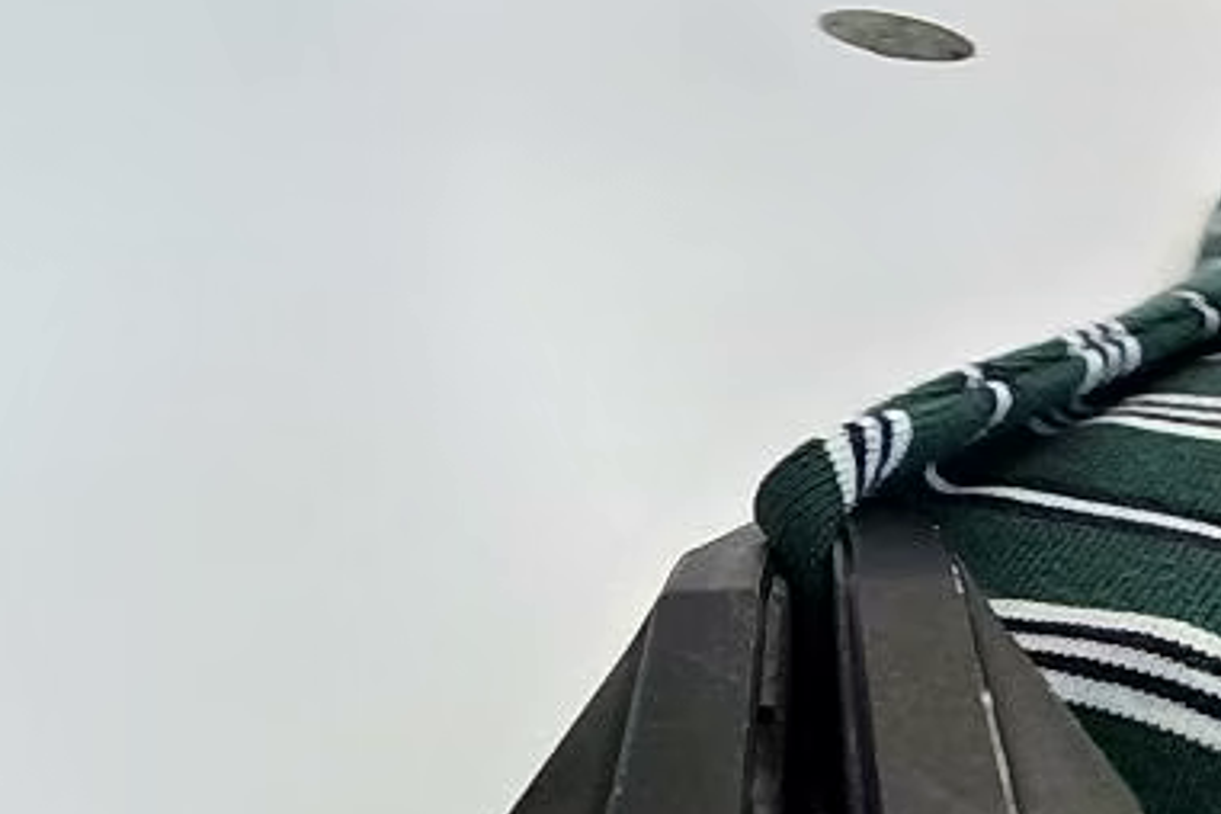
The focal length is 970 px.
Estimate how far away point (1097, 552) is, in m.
0.09
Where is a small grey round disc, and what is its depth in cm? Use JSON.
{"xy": [895, 36], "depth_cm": 38.5}
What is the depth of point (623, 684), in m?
0.06
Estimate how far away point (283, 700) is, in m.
0.13
